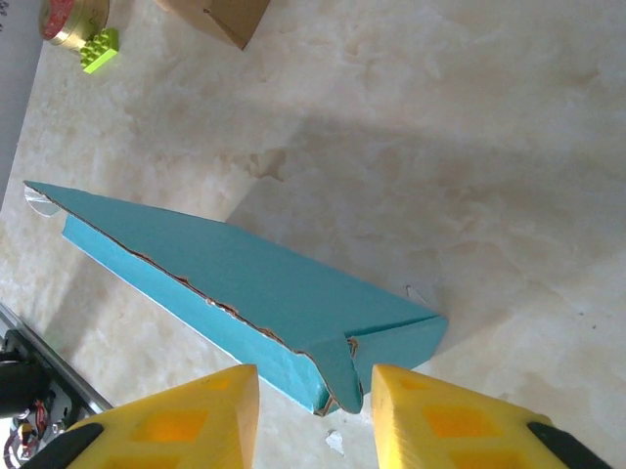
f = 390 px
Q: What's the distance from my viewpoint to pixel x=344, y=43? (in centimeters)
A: roughly 29.3 centimeters
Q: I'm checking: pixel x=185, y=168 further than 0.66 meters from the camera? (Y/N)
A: N
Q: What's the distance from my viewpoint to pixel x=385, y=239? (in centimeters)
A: roughly 25.8 centimeters
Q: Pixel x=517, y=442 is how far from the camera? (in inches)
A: roughly 2.3 inches
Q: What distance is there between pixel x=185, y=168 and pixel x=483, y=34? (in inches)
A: roughly 10.9 inches
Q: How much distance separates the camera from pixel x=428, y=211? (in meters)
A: roughly 0.245 meters
